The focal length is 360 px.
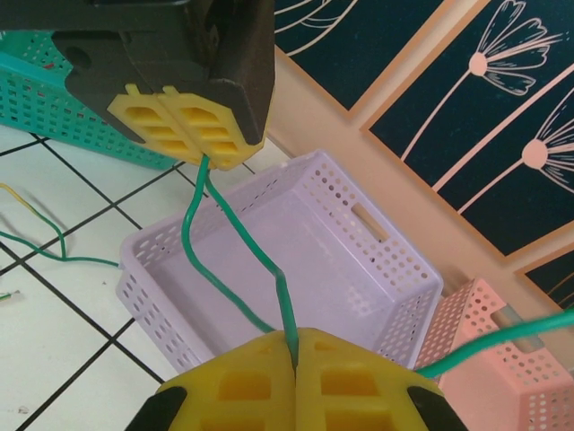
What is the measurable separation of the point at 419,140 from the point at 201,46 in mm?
518

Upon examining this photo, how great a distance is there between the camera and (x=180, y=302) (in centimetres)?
34.3

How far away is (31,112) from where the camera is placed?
0.329 metres

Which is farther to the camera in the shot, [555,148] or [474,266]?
[474,266]

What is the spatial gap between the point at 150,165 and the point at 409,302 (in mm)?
385

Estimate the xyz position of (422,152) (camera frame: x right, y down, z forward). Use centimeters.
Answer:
(21.2, -10.4, 54.9)

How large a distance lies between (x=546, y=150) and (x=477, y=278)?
20.5cm

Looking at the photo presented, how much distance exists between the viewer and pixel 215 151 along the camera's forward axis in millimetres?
129

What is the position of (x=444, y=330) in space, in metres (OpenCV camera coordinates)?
(0.211, 0.149, 0.471)

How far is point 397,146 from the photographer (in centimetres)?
55.9

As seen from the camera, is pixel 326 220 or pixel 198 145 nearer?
pixel 198 145

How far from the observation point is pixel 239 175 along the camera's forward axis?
19.80 inches

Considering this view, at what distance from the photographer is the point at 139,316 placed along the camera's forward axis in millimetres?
301

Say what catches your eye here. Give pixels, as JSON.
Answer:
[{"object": "green cable", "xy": [283, 301]}]

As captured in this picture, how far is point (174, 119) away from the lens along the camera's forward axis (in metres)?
0.109

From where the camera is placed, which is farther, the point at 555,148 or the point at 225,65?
the point at 555,148

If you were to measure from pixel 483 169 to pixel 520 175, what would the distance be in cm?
4.9

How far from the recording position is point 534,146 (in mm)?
486
